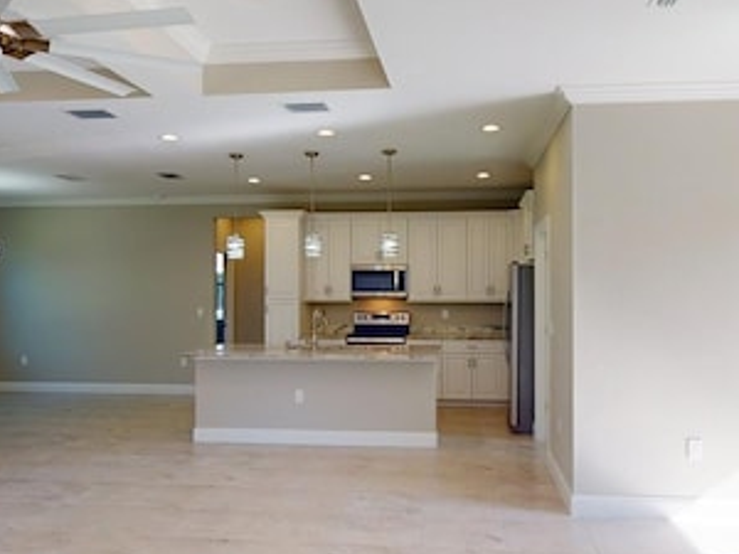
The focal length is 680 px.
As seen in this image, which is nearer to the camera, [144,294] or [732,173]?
[732,173]

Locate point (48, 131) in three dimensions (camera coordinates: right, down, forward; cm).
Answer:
(-262, -118, 560)

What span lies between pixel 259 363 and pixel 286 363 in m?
0.27

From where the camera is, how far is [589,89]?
13.7 ft

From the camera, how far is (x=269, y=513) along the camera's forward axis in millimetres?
4361

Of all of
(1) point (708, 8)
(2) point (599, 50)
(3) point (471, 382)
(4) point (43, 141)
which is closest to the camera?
(1) point (708, 8)

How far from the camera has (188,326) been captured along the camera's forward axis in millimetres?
9475

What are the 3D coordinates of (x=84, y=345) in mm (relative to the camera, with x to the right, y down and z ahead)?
(-4017, 988, 9659)

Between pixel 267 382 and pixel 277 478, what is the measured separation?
1.44 metres

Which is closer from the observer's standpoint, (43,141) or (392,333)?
(43,141)

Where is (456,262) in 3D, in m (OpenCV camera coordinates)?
(1.13, -0.18, 8.62)

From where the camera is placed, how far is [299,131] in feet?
18.3

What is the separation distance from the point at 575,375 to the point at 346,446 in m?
2.68

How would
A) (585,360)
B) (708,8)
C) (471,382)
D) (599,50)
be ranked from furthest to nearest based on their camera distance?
(471,382) > (585,360) > (599,50) > (708,8)

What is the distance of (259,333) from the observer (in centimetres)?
1072

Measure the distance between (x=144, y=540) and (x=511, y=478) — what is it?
2690 mm

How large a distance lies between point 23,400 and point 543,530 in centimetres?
760

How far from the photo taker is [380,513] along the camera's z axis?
4350 mm

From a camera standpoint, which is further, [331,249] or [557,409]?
[331,249]

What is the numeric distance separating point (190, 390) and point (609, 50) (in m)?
7.49

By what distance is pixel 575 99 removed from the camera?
4241 millimetres

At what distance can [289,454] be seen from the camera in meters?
5.97

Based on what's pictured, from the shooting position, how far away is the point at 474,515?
4.29 m
